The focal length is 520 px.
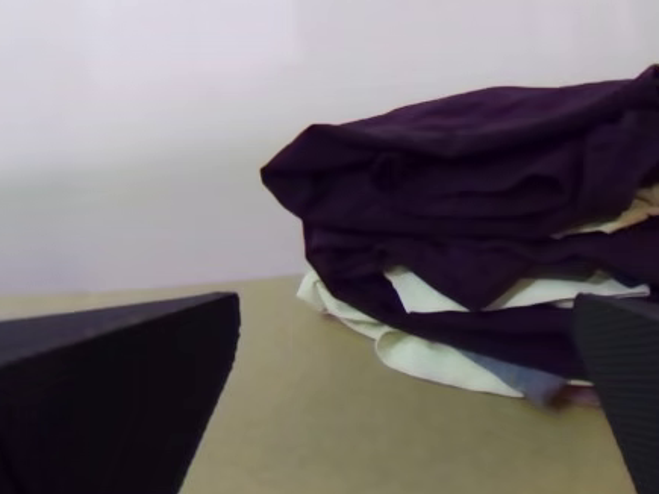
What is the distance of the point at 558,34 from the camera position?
22.23 inches

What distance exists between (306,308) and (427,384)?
17.5 cm

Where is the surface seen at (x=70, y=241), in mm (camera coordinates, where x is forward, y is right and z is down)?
(693, -379, 4)

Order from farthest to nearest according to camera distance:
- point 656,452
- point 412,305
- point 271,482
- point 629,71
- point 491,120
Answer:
point 629,71 → point 412,305 → point 491,120 → point 271,482 → point 656,452

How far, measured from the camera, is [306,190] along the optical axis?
1.297 ft

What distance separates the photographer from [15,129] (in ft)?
2.125

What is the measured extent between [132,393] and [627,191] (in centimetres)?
23.6

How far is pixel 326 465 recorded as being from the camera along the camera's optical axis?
0.282m

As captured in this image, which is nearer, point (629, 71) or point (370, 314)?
point (370, 314)

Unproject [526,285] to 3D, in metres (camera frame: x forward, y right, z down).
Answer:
(0.289, 0.114, 0.025)

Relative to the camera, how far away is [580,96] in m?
0.275

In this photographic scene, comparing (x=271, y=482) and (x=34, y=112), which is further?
(x=34, y=112)

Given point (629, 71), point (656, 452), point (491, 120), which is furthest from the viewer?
point (629, 71)

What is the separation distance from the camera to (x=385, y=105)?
612mm

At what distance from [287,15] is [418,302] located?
0.404m

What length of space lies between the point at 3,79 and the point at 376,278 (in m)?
0.626

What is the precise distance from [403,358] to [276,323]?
0.144 meters

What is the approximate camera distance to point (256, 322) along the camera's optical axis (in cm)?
47.7

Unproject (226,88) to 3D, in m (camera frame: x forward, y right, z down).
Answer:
(0.615, -0.131, -0.191)

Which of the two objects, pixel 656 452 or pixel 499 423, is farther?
pixel 499 423

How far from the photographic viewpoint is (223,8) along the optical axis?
22.78 inches

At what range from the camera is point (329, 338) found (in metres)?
0.427

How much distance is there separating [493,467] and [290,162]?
0.261 metres
